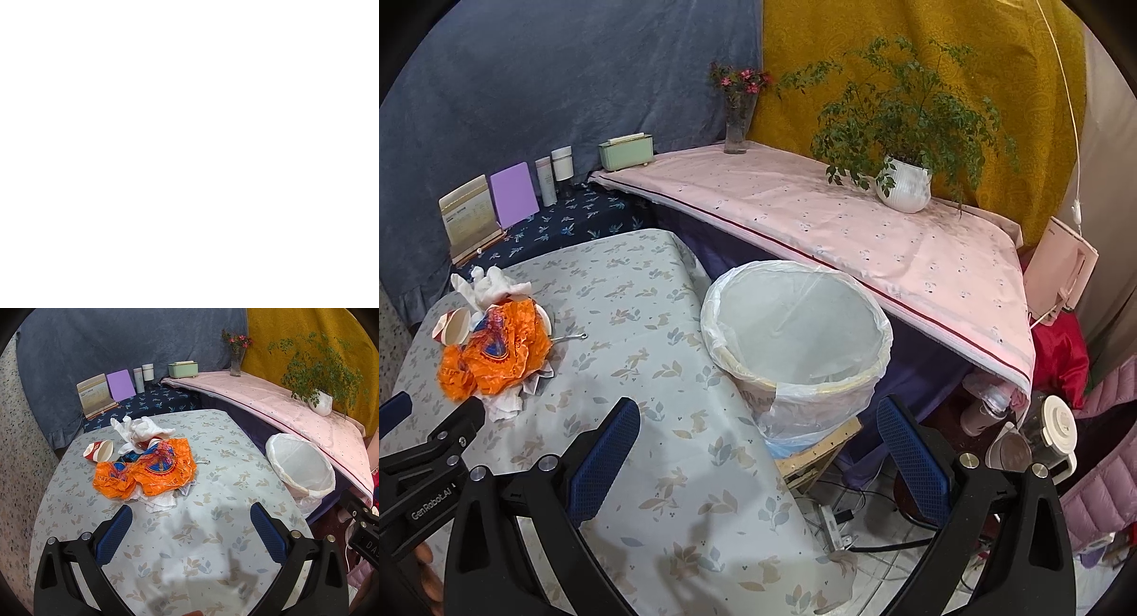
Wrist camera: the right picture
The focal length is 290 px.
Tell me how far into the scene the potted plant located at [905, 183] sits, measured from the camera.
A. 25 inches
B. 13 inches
A

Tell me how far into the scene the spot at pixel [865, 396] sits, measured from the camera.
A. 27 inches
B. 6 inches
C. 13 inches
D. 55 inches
C

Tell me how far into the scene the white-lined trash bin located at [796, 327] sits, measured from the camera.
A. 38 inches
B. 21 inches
B

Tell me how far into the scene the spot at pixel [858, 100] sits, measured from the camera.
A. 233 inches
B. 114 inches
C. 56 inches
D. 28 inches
D

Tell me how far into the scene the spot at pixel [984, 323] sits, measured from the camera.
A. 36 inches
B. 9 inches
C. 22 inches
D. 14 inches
D

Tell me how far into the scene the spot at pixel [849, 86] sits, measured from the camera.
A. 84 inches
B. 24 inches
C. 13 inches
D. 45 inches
B

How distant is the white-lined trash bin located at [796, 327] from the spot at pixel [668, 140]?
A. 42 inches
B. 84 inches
A

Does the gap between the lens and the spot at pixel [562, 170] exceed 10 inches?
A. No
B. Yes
B

